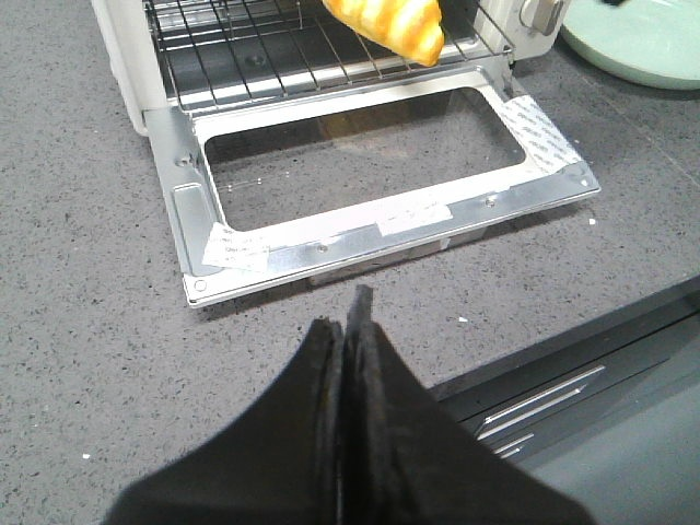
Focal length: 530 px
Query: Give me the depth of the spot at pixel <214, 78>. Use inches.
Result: roughly 16.1in
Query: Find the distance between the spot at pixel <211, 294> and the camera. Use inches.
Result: roughly 12.0in
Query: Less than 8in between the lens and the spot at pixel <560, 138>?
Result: no
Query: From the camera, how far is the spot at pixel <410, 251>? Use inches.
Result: roughly 14.2in
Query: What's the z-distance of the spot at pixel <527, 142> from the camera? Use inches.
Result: roughly 15.6in
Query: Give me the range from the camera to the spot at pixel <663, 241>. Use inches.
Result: roughly 15.4in
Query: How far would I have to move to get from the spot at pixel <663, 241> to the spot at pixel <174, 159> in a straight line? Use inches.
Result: roughly 13.8in
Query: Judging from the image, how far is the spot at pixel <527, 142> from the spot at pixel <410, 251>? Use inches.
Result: roughly 4.9in
